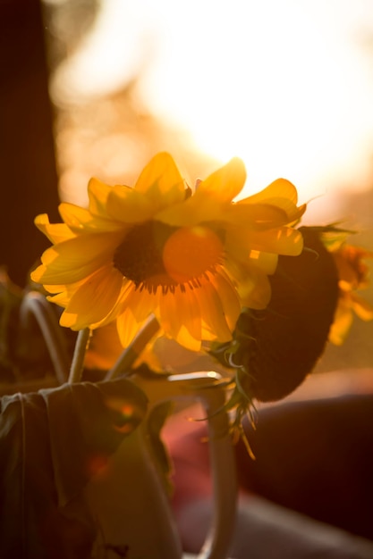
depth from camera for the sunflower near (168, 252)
572 mm
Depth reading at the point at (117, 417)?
614 mm
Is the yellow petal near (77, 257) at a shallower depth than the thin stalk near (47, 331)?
yes
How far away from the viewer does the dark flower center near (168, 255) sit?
575 mm
